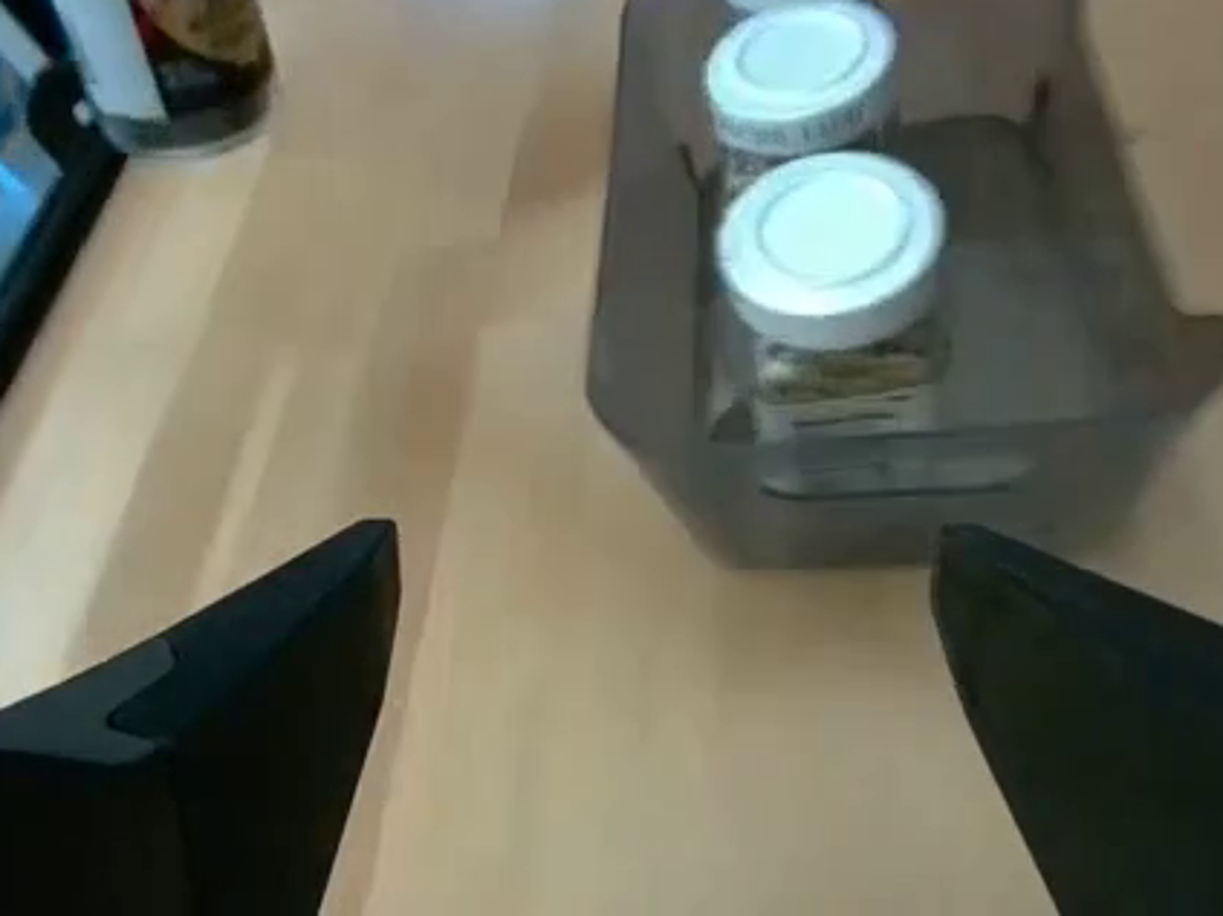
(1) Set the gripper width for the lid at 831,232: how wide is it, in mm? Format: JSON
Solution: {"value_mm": 44}
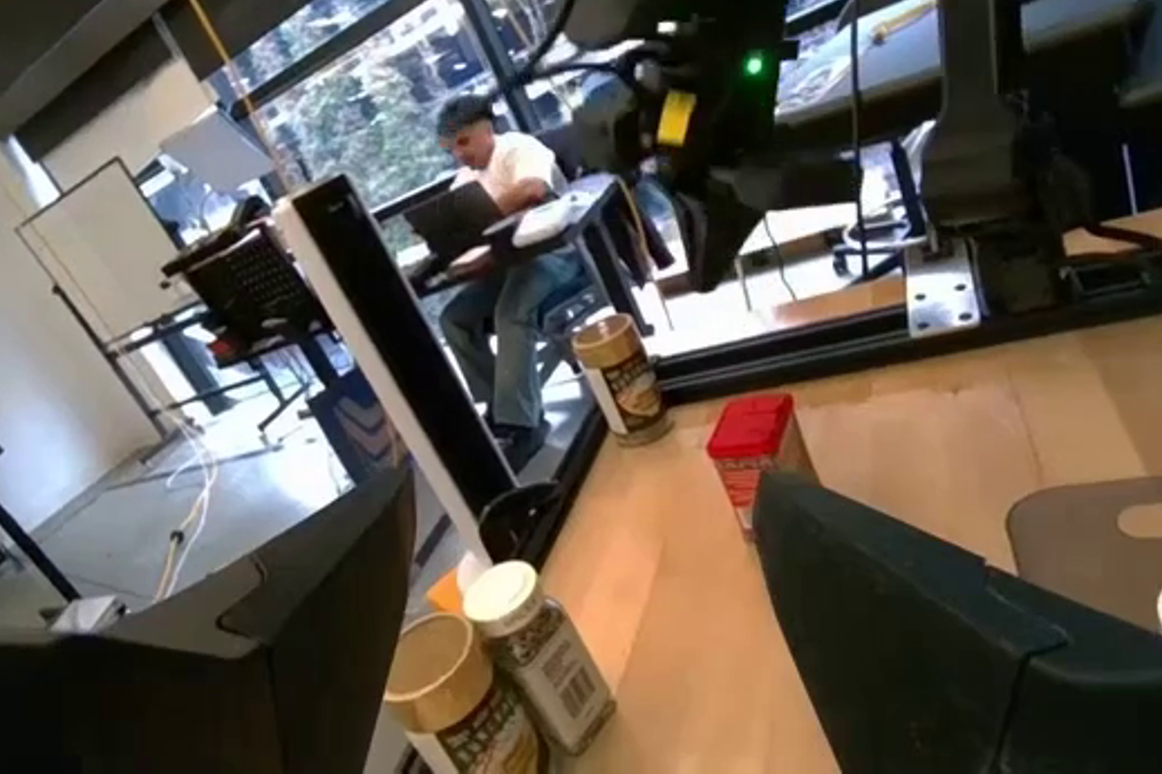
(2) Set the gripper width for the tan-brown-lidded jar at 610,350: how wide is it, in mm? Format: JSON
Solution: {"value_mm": 56}
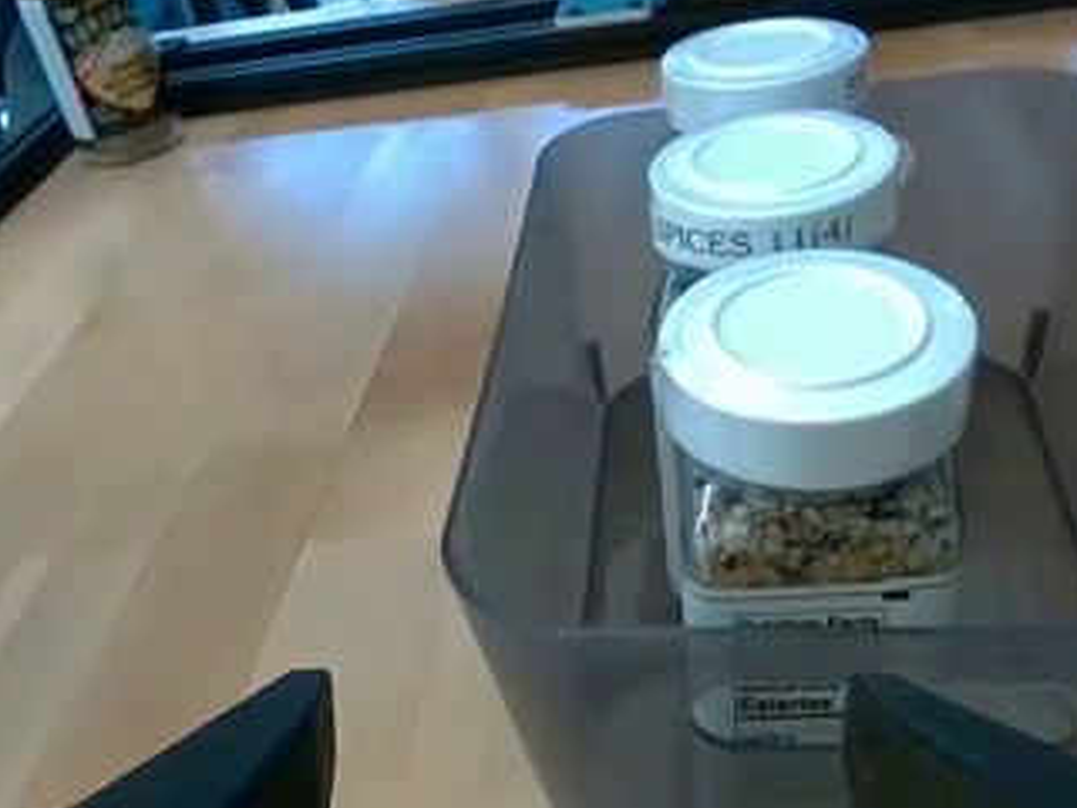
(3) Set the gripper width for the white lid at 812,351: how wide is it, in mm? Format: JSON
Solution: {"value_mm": 42}
